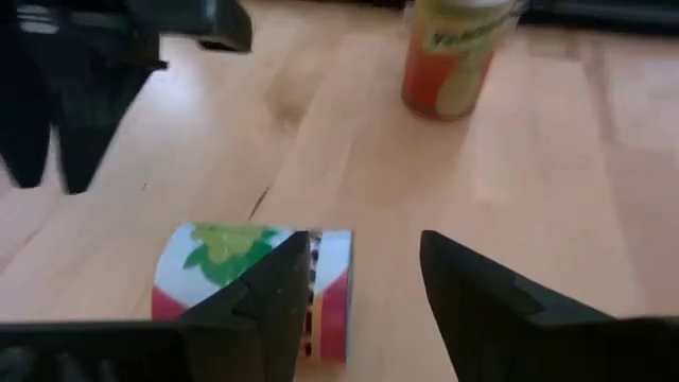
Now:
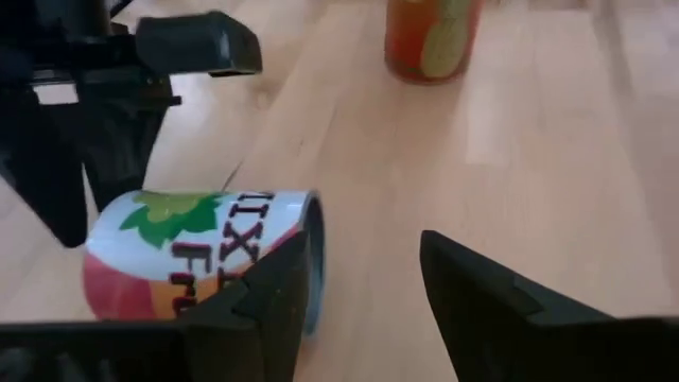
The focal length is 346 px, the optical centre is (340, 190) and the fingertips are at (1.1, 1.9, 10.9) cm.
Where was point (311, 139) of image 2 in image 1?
[333, 170]
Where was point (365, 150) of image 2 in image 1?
[383, 183]
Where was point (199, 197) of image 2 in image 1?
[252, 237]
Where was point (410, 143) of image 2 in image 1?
[423, 178]
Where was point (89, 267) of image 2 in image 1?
[157, 301]
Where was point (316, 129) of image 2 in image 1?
[338, 161]
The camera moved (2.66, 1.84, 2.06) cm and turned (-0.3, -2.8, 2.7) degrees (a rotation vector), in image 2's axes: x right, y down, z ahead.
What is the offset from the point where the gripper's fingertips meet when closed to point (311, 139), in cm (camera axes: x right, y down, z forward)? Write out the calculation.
Match in image 1: (333, 170)
Lens distortion: small
With the camera's turn undone = (333, 170) rotated by (0.3, 2.8, -2.7) degrees = (349, 168)
Parallax in x = 349 - 311 = 38 px
Pixels from centre = 349 - 340 = 9 px
Depth = (focal length · move right - pixels from centre · move ahead) / parallax = (346 · 2.66 - 9 · 2.06) / 38 = (920.36 - 18.54) / 38 = 901.82 / 38 = 23.7 cm
Right of the camera = (x - centre x) · depth / focal length = (311 - 340) · 23.7 / 346 = -2.0 cm
Down from the camera = (y - centre y) · depth / focal length = (139 - 190) · 23.7 / 346 = -3.5 cm
Offset = (right, down, depth) - fingertips = (-2.0, -3.5, 23.7) - (1.1, 1.9, 10.9) = (-3.1, -5.4, 12.8) cm
If I closed now, would that point be between the fingertips? no
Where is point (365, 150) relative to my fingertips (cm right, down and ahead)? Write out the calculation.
Match in image 1: (383, 183)
Lens distortion: small
With the camera's turn undone = (383, 183) rotated by (0.3, 2.8, -2.7) degrees = (400, 179)
Parallax in x = 400 - 365 = 35 px
Pixels from centre = 400 - 340 = 60 px
Depth = (focal length · move right - pixels from centre · move ahead) / parallax = (346 · 2.66 - 60 · 2.06) / 35 = (920.36 - 123.6) / 35 = 796.76 / 35 = 22.8 cm
Right of the camera = (x - centre x) · depth / focal length = (365 - 340) · 22.8 / 346 = 1.6 cm
Down from the camera = (y - centre y) · depth / focal length = (150 - 190) · 22.8 / 346 = -2.6 cm
Offset = (right, down, depth) - fingertips = (1.6, -2.6, 22.8) - (1.1, 1.9, 10.9) = (0.5, -4.5, 11.9) cm
If I closed now, would that point be between the fingertips? no
